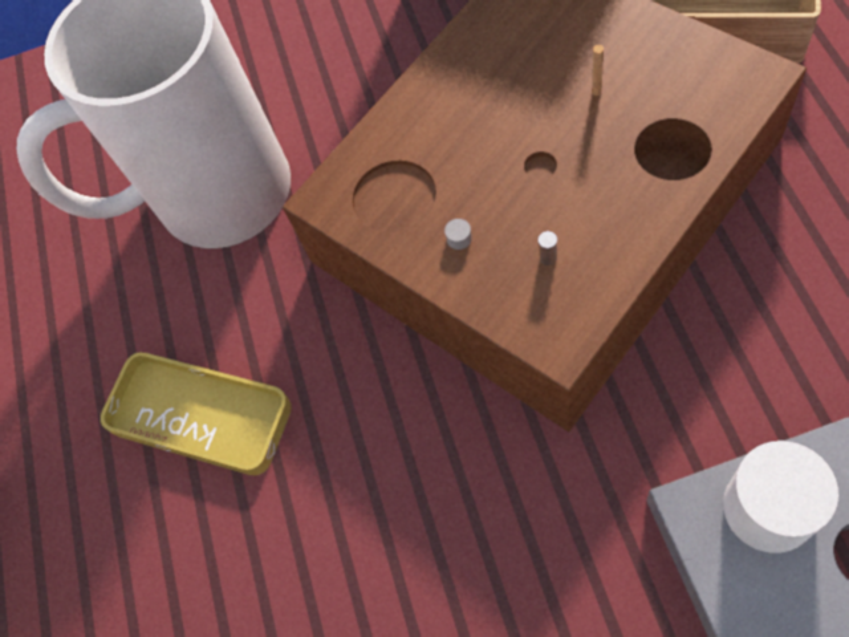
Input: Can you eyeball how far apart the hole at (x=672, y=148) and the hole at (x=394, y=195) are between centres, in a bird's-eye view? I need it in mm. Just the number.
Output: 120
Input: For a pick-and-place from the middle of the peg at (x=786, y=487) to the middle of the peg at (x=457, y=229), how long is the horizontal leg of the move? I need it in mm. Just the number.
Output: 158
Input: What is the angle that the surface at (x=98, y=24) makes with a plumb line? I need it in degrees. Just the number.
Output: 0
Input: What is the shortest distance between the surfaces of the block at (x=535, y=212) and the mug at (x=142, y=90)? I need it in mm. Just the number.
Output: 33
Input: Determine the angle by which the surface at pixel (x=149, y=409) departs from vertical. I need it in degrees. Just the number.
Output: 90
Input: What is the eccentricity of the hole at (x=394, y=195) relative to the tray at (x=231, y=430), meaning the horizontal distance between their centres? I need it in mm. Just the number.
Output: 127
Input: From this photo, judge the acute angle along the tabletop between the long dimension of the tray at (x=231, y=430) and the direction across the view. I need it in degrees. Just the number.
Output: 18
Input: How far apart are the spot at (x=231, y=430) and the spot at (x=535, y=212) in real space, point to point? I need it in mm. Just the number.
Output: 168
